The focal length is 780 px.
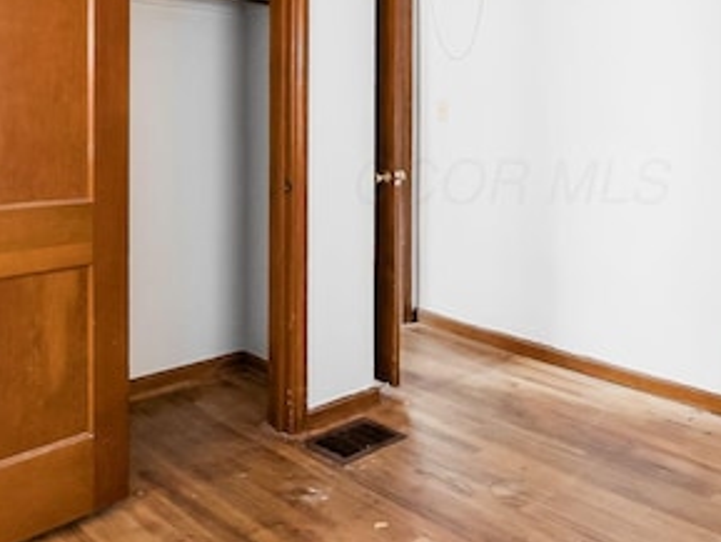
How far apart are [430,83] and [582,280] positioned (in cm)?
146

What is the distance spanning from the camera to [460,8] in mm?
4165

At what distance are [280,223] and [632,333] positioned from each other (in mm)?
1703

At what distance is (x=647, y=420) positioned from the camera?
326cm

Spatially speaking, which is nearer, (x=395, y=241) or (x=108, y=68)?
(x=108, y=68)

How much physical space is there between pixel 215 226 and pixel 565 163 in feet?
5.66

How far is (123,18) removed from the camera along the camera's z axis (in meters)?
2.58

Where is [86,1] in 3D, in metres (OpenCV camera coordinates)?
(-0.81, -0.82, 2.48)

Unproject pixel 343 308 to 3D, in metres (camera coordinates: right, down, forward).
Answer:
(-0.05, 0.15, 3.39)

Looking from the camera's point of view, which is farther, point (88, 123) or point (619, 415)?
point (619, 415)

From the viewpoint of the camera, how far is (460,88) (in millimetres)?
4239

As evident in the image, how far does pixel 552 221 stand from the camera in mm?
3900

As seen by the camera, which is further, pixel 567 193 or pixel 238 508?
pixel 567 193

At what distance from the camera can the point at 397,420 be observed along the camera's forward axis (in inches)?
133

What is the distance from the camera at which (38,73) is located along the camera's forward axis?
244cm

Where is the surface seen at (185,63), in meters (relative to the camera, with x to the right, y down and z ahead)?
(-0.77, -0.96, 3.72)

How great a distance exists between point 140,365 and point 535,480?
1893mm

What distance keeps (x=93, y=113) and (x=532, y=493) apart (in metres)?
1.87

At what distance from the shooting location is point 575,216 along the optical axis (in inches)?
149

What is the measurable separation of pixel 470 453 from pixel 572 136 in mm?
1626

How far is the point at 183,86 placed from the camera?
373cm
